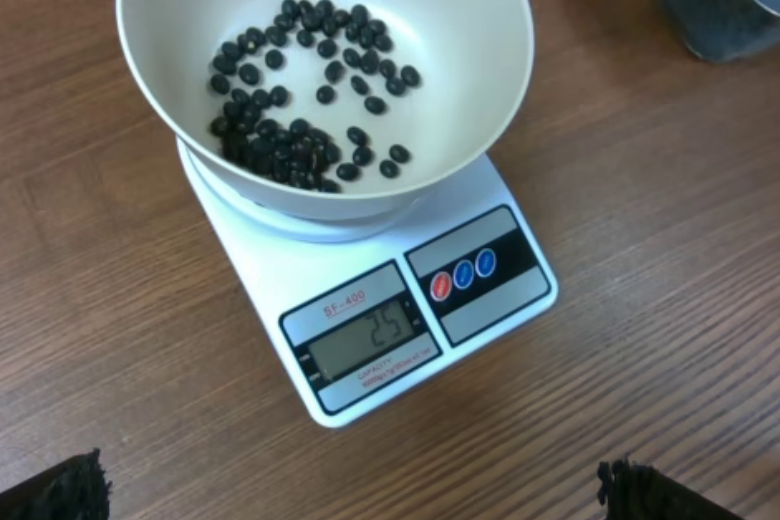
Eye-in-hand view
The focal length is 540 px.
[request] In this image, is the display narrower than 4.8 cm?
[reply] yes
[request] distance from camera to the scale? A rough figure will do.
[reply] approximately 28 cm
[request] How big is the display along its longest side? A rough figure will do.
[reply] approximately 5 cm
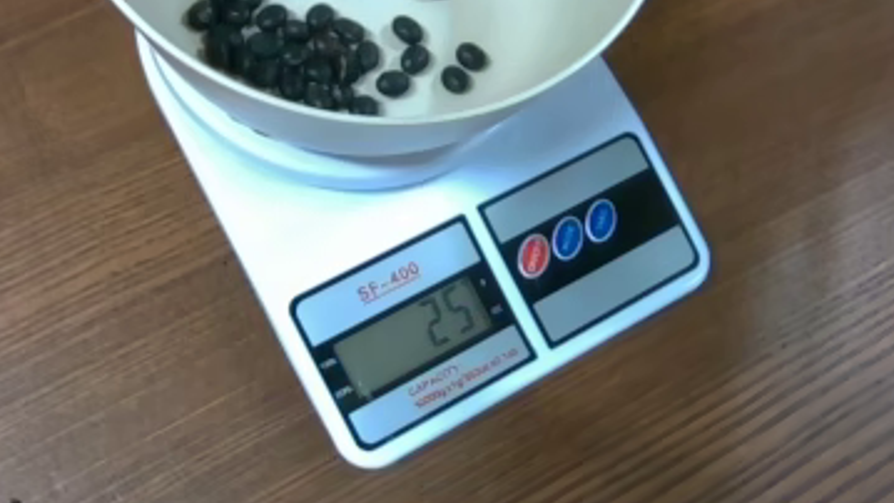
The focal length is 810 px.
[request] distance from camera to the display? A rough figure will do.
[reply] approximately 27 cm
